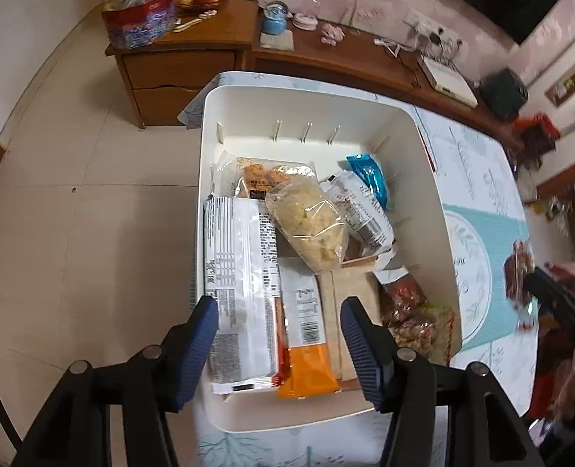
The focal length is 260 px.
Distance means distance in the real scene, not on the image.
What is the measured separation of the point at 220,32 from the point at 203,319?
88.2 centimetres

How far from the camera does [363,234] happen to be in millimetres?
250

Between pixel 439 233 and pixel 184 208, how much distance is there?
89.5 cm

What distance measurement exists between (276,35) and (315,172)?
36.27 inches

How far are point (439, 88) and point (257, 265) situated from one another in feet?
4.190

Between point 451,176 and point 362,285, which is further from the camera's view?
point 451,176

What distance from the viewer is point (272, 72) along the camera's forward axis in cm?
91.0

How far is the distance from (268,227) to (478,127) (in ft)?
4.906

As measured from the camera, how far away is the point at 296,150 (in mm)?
326

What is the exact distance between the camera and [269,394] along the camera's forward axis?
0.217 m

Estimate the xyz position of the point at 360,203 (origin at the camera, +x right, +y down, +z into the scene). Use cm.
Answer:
(7.3, -3.0, 25.9)

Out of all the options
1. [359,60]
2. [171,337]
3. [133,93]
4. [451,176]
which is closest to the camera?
[171,337]

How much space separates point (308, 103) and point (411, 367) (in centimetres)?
27.9

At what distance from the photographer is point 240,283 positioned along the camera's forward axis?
197 millimetres

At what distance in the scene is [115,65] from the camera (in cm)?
108.8

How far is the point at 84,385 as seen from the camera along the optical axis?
0.049m

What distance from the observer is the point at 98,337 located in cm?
72.5

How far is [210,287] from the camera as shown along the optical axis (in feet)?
0.625

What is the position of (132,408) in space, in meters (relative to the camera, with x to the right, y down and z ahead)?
(-0.039, 0.044, 0.047)

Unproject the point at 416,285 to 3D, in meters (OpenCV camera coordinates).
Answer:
(0.137, 0.054, 0.253)

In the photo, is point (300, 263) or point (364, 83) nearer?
point (300, 263)

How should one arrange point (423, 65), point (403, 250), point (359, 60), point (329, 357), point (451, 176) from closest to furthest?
point (329, 357)
point (403, 250)
point (451, 176)
point (359, 60)
point (423, 65)

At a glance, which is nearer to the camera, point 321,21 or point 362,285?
point 362,285
